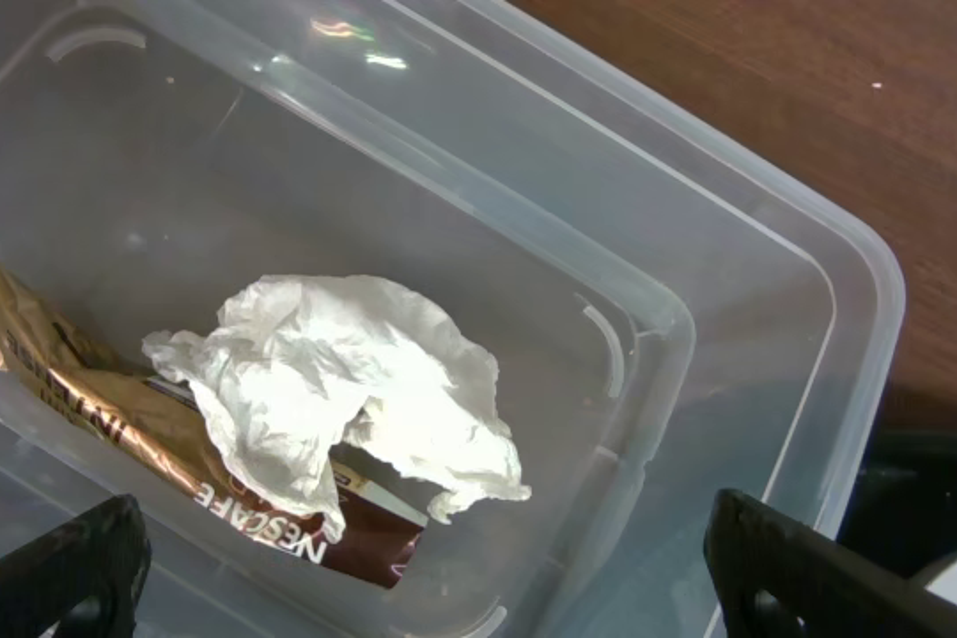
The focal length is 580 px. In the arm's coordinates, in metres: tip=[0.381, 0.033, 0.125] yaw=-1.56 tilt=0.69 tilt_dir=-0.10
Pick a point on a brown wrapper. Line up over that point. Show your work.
Brown wrapper: pixel (11, 334)
Going straight down, the gripper lands at: (400, 486)
Error right in the image ~ -0.128 m
Error up in the image ~ 0.047 m
Image right, in the arm's axes = (cos(yaw), sin(yaw)) = (cos(-1.56), sin(-1.56)) = (0.011, -1.000)
Image up, in the arm's axes = (-sin(yaw), cos(yaw)) = (1.000, 0.011)
Move = error right * image right + error up * image up = -0.128 * (0.011, -1.000) + 0.047 * (1.000, 0.011) = (0.046, 0.129) m
New position = tip + move = (0.381, 0.033) + (0.046, 0.129) = (0.427, 0.162) m
Distance to move = sqrt(0.046**2 + 0.129**2) = 0.137 m
Lined up to begin with (within 0.02 m)? 0.137 >= 0.02, so no
